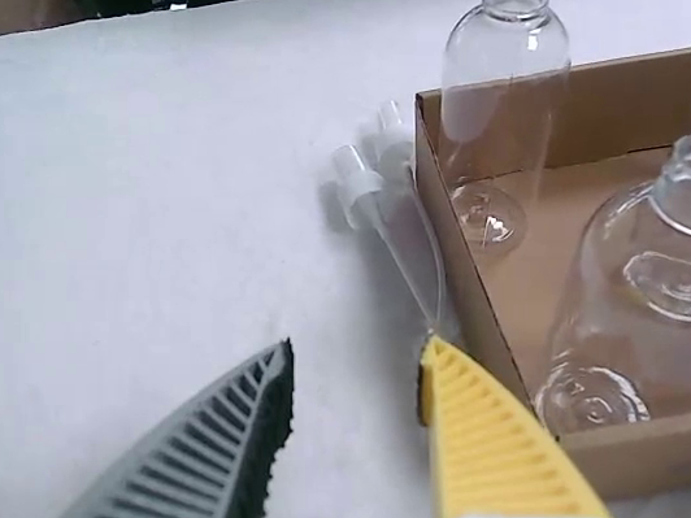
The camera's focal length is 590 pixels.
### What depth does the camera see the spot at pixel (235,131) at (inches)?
Estimated at 10.7 in.

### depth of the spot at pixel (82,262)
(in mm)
Roughly 236 mm.

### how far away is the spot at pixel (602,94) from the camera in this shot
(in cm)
The depth is 23.0 cm.

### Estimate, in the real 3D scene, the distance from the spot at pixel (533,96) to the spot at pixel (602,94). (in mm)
They're about 63 mm apart.

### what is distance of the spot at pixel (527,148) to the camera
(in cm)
Close to 20.2 cm.

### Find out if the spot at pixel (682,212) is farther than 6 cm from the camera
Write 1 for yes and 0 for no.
1

